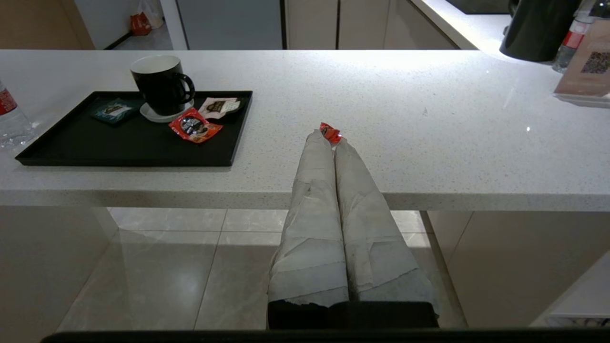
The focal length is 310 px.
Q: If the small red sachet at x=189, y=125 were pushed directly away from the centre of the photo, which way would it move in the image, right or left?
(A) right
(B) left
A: (B)
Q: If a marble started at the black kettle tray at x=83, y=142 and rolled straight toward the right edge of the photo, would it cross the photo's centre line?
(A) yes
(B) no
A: (A)
